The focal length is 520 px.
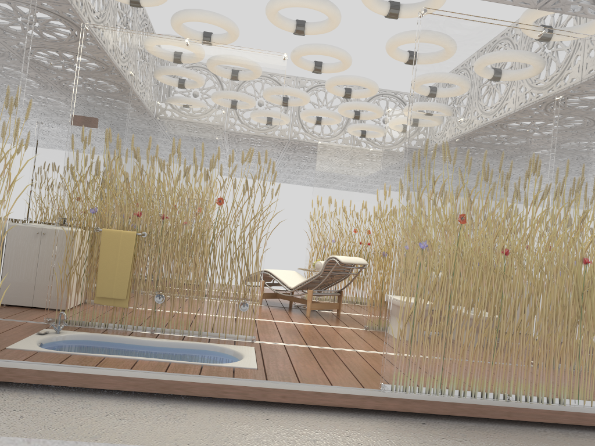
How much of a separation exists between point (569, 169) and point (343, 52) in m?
2.93

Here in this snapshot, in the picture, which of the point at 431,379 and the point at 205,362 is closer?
the point at 431,379

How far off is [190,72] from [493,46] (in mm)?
2508

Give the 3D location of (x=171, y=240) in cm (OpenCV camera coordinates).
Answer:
(-110, 15, 450)

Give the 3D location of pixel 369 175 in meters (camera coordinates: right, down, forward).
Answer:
(1.20, -0.79, 8.55)

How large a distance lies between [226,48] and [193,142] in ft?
2.93

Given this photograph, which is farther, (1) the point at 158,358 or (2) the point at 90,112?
(2) the point at 90,112

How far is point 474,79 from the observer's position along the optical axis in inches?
139

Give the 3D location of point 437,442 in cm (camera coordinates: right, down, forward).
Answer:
(83, 131, 306)

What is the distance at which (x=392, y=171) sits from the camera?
6025 millimetres

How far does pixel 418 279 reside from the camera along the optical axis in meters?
3.45

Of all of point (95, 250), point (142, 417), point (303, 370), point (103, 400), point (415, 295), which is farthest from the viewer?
point (95, 250)

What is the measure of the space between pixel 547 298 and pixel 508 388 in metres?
0.67

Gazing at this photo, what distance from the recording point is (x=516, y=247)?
11.6ft

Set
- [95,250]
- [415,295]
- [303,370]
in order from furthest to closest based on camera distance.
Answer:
1. [95,250]
2. [303,370]
3. [415,295]

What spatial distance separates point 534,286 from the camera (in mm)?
3542

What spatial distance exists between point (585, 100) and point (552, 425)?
7.57 ft

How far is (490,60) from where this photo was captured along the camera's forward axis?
354cm

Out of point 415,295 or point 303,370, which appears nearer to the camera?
point 415,295

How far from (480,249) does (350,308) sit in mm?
4580

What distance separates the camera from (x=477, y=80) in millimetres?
3529

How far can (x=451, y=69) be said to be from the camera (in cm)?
351

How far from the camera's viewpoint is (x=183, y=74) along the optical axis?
454 cm
